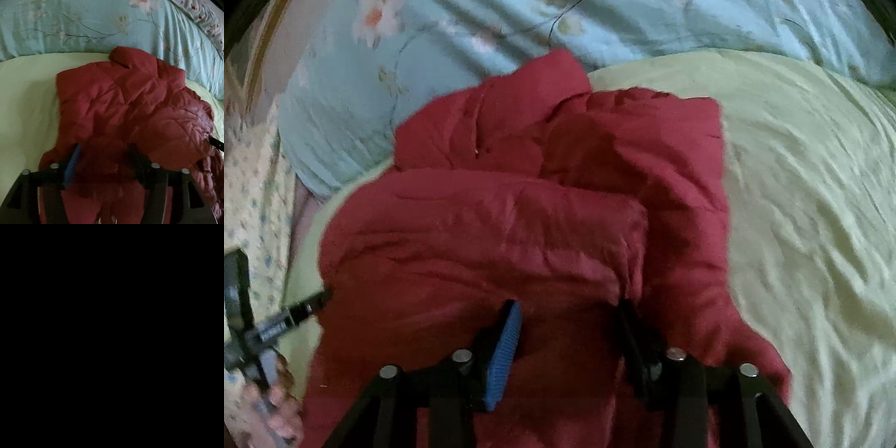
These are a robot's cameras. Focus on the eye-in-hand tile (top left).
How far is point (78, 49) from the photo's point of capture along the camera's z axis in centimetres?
27.3

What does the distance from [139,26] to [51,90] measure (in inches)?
11.92

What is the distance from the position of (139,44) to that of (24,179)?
0.38m

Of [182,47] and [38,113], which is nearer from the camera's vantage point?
[38,113]

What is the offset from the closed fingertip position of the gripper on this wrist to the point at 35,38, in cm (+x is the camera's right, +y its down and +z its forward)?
(-22.0, -27.4, 7.9)

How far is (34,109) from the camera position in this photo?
0.620 ft

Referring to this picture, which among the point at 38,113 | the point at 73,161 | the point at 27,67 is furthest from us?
the point at 27,67

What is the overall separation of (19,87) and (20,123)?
0.385ft

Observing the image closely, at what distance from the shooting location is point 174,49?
0.942 ft

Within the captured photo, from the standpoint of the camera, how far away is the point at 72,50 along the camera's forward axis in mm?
272

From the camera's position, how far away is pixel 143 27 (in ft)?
0.77

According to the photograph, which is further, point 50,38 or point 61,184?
point 50,38

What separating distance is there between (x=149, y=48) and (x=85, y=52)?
0.669 feet

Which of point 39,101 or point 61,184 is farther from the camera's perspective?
point 39,101

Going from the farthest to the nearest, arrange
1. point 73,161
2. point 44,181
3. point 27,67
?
1. point 27,67
2. point 73,161
3. point 44,181

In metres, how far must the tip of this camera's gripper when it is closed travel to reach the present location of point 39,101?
0.18

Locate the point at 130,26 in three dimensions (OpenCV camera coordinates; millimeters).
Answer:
(58, -244, 232)

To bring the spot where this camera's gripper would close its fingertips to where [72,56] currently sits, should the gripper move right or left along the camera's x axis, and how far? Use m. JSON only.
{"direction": "left", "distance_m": 0.104}

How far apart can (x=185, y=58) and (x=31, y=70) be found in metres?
0.55

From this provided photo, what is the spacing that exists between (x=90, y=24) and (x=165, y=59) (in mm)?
276

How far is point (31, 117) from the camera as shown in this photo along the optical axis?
0.585 feet

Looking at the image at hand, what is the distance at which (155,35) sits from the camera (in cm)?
25.3

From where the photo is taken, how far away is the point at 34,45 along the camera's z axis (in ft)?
0.74

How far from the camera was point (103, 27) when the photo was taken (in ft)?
0.75

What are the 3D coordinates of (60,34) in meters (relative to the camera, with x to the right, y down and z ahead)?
(-0.145, -0.229, 0.222)

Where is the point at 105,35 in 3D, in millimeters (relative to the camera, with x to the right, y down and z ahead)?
(-14, -220, 249)

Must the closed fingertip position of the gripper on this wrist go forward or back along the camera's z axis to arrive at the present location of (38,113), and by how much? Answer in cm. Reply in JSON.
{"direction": "forward", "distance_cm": 5.8}
